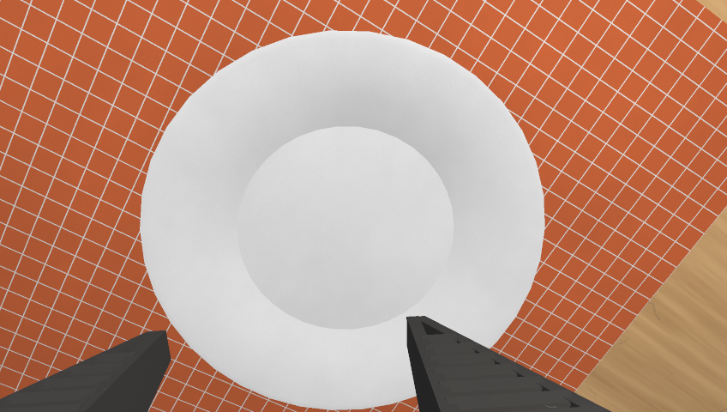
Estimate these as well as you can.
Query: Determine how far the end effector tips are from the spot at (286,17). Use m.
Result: 0.143
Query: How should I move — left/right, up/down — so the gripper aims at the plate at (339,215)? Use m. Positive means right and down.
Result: (+0.013, -0.001)
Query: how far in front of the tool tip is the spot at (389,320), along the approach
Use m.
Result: 0.109
